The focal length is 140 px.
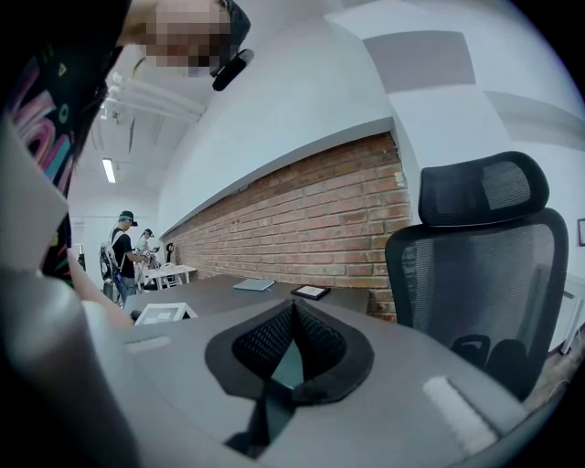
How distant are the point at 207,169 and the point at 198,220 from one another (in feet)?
2.401

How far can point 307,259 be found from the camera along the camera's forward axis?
27.79 inches

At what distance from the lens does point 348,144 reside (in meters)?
0.556

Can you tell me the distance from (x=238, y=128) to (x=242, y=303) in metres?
1.114

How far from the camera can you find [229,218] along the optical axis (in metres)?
1.093

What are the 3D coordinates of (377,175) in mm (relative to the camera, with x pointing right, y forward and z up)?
(347, 504, 240)

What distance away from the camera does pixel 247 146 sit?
75.4cm

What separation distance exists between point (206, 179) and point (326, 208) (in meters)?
1.128

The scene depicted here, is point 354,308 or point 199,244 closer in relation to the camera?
point 354,308

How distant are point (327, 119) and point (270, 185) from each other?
19.33 inches

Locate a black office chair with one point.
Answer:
(480, 264)

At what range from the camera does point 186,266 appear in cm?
194.0

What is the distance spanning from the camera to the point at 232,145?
0.850 meters

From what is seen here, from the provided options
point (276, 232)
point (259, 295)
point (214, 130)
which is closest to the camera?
point (259, 295)

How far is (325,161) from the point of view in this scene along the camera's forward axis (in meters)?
0.624

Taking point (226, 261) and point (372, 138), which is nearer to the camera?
point (372, 138)

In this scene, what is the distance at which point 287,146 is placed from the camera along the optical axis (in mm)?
590

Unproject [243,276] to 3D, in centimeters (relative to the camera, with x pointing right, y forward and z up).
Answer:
(-40.2, 102.4, -34.7)
